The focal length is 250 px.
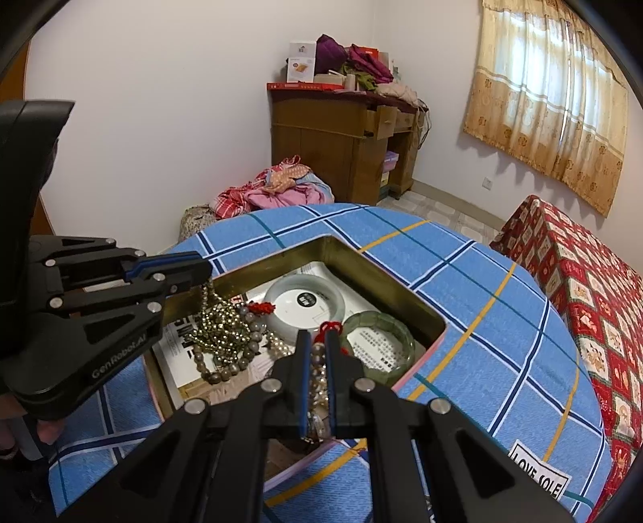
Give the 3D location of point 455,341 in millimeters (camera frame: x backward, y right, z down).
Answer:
(-202, 136, 64)

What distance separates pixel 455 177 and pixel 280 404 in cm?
226.8

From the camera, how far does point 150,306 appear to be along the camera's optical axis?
9.3 centimetres

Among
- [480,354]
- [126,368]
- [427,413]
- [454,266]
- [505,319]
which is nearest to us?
[427,413]

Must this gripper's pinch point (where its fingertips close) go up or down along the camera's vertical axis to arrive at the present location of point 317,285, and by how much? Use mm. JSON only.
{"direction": "up", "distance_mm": 26}

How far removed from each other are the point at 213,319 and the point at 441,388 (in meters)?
0.196

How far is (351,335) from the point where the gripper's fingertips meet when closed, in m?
0.086

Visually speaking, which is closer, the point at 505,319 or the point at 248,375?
the point at 248,375

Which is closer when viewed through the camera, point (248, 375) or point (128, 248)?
point (128, 248)

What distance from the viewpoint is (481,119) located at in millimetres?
1281

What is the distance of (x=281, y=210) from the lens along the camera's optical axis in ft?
1.138

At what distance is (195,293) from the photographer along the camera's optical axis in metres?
0.183

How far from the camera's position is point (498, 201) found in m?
1.595

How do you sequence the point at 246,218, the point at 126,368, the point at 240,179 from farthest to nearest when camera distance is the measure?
1. the point at 240,179
2. the point at 246,218
3. the point at 126,368

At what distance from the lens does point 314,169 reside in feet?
4.048

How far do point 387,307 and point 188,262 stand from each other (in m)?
0.169

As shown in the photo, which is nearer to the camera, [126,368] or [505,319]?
[126,368]

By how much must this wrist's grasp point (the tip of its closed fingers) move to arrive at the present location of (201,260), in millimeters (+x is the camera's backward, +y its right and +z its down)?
(-23, -76, -46)

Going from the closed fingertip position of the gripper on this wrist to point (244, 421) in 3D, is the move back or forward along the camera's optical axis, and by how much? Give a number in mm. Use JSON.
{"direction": "back", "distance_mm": 68}

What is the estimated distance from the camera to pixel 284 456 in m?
0.128

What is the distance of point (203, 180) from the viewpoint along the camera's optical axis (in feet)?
3.528

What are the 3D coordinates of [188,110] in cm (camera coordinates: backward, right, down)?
(-80.3, -55.2, -72.4)

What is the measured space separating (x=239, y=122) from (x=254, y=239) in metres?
1.107

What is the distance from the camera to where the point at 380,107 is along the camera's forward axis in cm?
87.7

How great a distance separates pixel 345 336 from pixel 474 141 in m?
2.120

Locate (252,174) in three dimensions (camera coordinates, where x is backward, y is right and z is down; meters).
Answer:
(-1.310, -0.356, -0.574)
